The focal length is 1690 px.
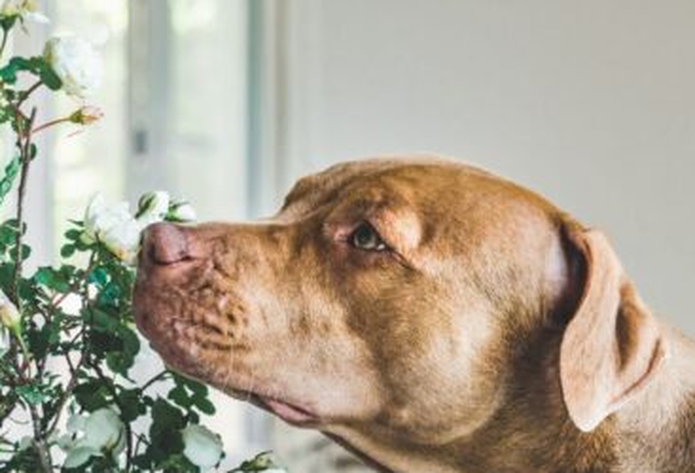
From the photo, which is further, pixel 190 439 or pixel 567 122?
pixel 567 122

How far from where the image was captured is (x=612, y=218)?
4.07 metres

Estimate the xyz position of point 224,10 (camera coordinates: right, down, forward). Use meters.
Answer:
(-0.29, -0.54, 4.06)

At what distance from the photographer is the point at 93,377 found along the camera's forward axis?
1213mm

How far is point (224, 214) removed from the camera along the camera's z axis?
4110 mm

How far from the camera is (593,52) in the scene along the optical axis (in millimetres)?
4066

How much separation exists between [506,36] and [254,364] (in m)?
2.95

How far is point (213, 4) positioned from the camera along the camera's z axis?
4.04 metres

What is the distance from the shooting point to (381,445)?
130 cm

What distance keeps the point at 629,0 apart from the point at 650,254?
61 centimetres

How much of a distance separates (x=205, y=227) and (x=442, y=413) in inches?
8.9

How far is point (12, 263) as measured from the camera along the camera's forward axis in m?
1.18

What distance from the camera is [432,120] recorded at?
406 centimetres

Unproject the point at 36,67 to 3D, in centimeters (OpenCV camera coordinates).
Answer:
(-22, -12, 119)

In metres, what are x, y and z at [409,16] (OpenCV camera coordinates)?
(0.15, -0.52, 4.07)

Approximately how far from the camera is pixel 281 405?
1.22 metres

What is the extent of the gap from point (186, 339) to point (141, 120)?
9.24ft

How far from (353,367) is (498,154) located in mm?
2864

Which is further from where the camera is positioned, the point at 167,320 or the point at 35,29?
the point at 35,29

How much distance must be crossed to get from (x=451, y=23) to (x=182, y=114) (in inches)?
26.6

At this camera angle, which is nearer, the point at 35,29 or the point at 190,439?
the point at 190,439
